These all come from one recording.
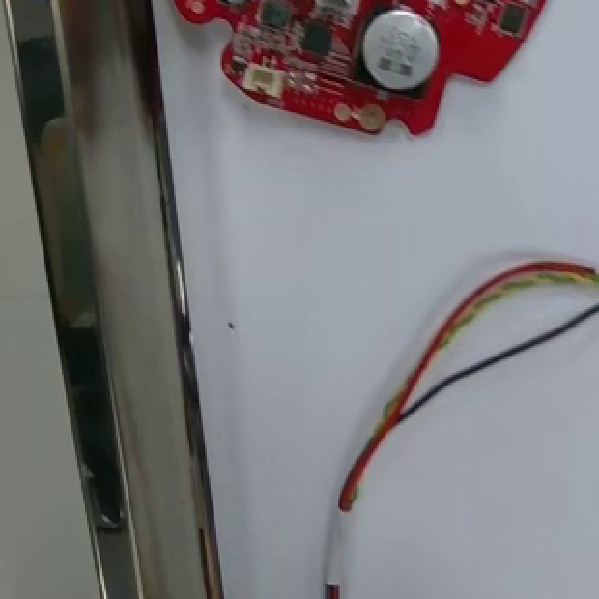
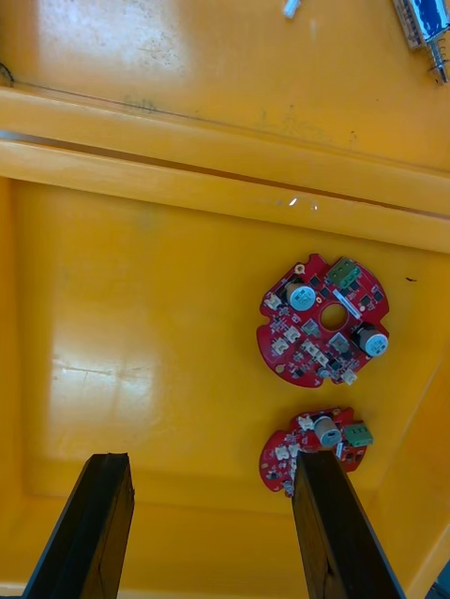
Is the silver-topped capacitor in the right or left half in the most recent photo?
right
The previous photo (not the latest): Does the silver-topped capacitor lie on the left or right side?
right
